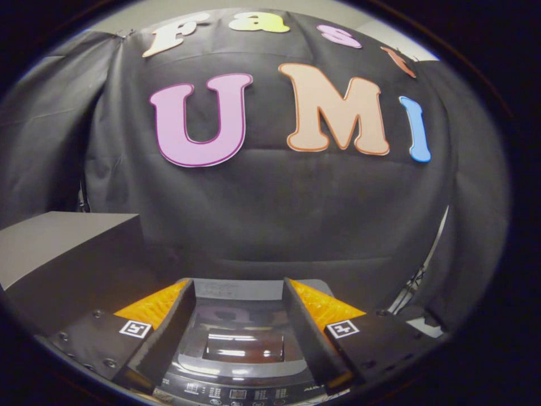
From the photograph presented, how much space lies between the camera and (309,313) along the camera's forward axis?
9.0 centimetres

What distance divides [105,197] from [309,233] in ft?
2.20

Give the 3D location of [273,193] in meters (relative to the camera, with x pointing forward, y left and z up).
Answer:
(0.482, -0.009, 0.028)

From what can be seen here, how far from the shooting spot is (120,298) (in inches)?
6.92

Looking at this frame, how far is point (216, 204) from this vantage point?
1.608 ft

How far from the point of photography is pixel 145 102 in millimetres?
383

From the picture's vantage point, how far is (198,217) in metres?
0.50

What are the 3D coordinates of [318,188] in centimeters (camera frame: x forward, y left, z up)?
(48.2, -13.0, 4.4)

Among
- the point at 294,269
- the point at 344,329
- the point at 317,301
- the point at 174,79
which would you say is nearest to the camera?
the point at 344,329

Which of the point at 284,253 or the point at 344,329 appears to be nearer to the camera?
the point at 344,329

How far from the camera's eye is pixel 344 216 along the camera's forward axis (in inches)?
20.16

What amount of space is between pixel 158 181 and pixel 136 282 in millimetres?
346

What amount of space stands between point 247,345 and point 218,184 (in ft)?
1.41

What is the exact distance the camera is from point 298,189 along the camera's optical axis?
1.576ft

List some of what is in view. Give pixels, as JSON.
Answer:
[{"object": "top-loading washing machine", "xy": [241, 369]}, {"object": "control panel", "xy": [232, 393]}]

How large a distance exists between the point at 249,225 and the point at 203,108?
386 mm

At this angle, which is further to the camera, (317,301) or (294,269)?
(294,269)

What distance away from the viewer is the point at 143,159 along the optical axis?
1.465ft
